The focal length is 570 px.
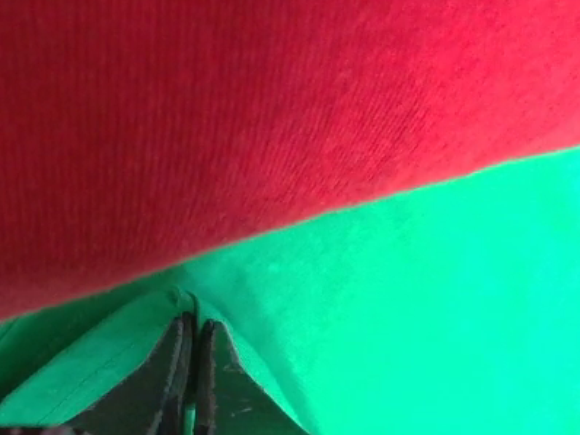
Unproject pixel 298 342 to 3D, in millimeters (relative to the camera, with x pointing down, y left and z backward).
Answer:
(47, -3, -215)

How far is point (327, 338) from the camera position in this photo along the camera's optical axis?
22.0 cm

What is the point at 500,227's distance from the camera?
9.81 inches

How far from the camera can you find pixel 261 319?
0.204 meters

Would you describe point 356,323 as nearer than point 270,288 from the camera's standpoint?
No

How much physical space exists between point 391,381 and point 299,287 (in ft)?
0.255

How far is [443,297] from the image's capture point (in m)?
0.243

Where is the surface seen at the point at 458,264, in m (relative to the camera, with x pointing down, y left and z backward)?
(0.020, -0.068, -0.241)

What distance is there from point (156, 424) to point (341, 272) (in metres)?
0.141

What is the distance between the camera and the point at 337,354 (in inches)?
8.92

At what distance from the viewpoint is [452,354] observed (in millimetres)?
262

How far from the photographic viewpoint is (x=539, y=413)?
0.330 meters

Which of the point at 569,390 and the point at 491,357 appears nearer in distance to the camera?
the point at 491,357

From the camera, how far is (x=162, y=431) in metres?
0.074

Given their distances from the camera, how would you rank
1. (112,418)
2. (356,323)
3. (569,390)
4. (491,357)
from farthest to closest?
(569,390) → (491,357) → (356,323) → (112,418)

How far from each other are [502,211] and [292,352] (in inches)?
4.21

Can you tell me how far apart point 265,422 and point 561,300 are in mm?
248
